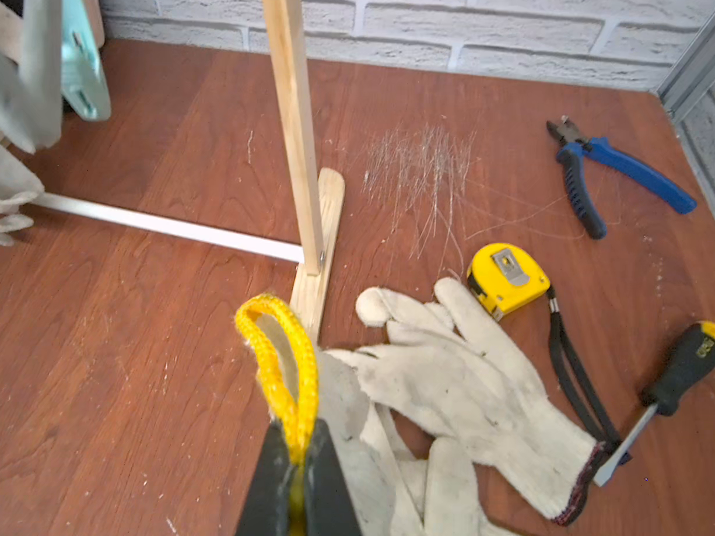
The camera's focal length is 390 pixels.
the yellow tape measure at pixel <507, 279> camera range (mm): 337
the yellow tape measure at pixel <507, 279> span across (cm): 6.1
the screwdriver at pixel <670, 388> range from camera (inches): 11.6
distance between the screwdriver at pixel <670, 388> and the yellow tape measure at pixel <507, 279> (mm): 131
